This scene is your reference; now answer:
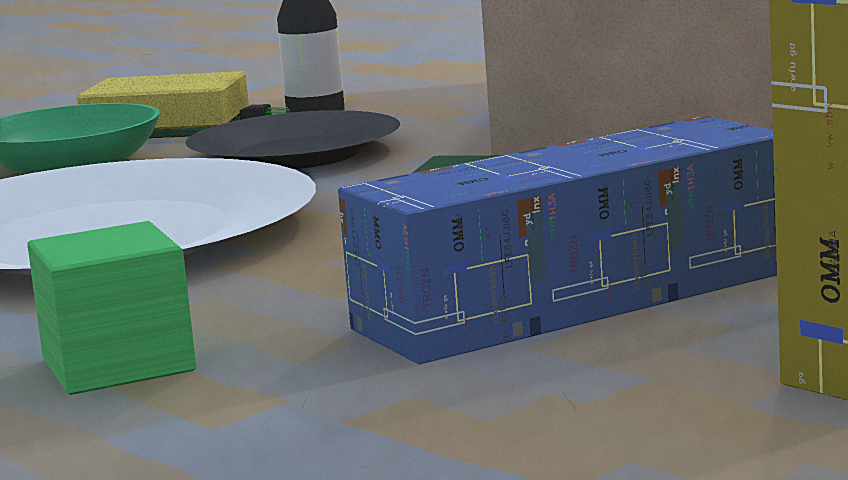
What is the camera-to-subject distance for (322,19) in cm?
134.8

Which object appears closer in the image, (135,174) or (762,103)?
(762,103)

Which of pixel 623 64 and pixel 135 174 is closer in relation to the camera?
pixel 623 64

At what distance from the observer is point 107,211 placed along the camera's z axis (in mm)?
1102

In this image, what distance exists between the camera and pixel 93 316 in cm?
78.7

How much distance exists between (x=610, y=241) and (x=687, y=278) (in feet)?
0.160

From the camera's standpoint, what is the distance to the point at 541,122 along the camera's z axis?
1.054 metres

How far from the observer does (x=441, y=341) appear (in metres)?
0.798

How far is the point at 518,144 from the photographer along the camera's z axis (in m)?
1.060

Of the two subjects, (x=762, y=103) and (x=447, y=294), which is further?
(x=762, y=103)

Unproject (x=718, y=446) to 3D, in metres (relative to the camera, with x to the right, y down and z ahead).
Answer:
(0.108, 0.076, 0.679)

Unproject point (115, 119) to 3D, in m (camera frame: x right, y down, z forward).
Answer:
(-0.216, -0.084, 1.293)

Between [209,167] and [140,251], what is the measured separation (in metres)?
0.358

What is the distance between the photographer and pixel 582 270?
82.6 cm

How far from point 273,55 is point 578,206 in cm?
88.0

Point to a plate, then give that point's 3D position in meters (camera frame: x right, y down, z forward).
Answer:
(147, 194), at (-0.169, -0.028, 1.128)

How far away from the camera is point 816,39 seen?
685mm

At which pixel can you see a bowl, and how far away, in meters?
(70, 127), 1.297 meters

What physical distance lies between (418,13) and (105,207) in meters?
0.791
